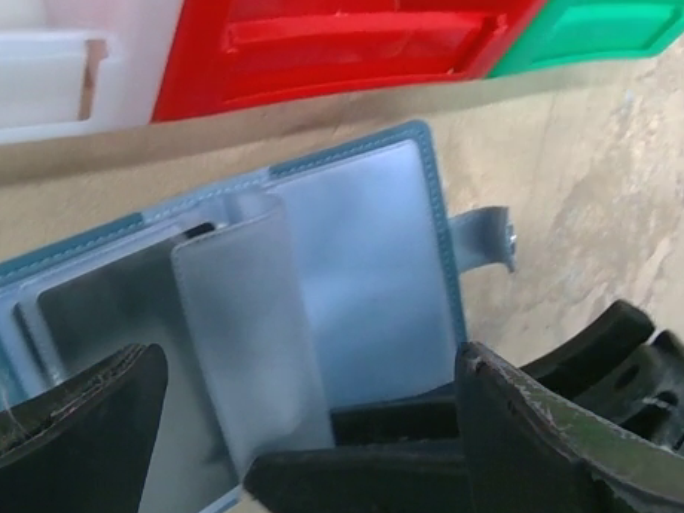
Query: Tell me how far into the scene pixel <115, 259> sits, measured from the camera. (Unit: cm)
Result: Around 17.4 centimetres.
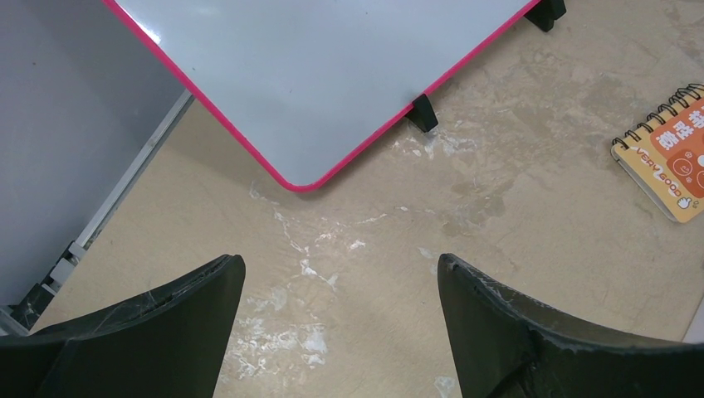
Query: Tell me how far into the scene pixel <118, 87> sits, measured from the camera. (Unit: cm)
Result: Around 33.4 centimetres.
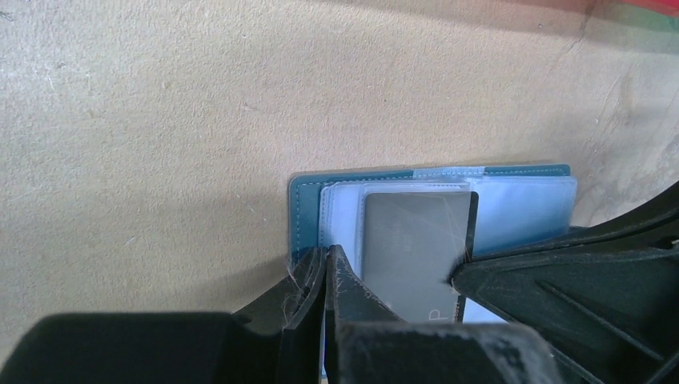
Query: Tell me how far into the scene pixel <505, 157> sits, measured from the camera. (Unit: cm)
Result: Around 18.8 centimetres.
